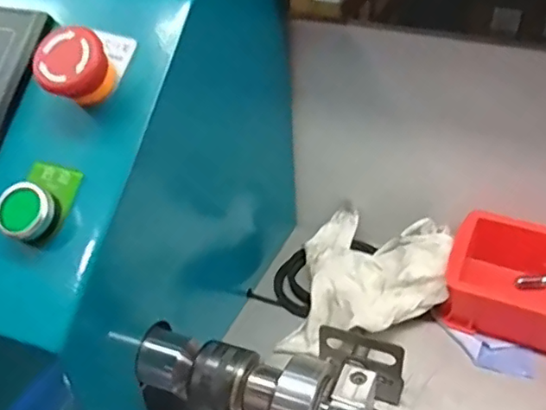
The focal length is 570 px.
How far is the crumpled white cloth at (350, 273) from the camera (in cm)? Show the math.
Edges: (276, 349), (447, 227)
Real size ≈ 18.0 cm
Size in pixels = √((447 − 276)² + (349 − 227)²) = 210 px
Depth = focal length × real size ÷ size in pixels = 570 × 18.0 ÷ 210 = 48.9 cm
